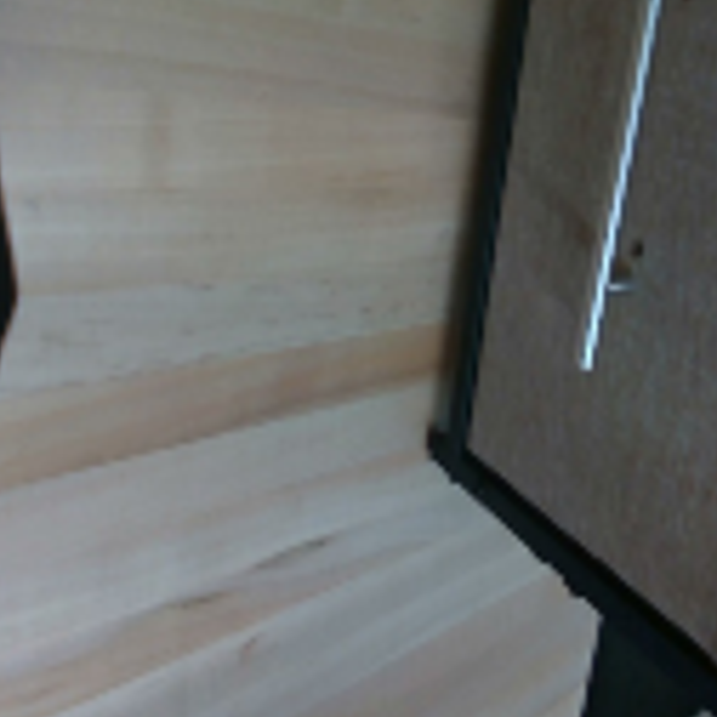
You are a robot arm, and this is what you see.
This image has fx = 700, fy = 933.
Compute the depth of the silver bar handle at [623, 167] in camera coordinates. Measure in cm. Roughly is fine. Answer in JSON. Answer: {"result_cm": 43}
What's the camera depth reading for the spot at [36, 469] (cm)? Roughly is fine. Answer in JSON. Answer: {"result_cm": 36}
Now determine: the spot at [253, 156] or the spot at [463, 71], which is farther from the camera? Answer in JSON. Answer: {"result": "spot at [463, 71]"}
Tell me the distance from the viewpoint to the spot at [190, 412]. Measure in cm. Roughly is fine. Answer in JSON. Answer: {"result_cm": 41}
